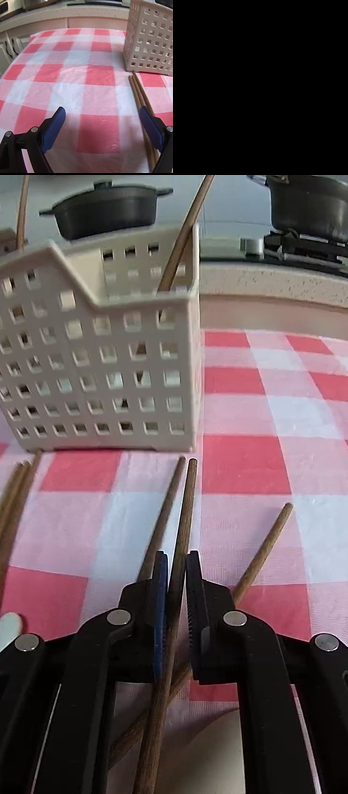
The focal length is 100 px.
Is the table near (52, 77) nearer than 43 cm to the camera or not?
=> yes
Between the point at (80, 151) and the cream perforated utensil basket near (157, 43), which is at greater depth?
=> the cream perforated utensil basket near (157, 43)
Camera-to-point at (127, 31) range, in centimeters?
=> 19.7 cm
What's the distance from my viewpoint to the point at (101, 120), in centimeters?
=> 14.6 cm
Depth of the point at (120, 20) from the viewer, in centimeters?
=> 33.3 cm
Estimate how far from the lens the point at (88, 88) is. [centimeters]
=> 18.6 cm
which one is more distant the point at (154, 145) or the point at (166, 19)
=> the point at (166, 19)
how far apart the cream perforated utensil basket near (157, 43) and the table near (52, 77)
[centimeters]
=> 21.4 cm
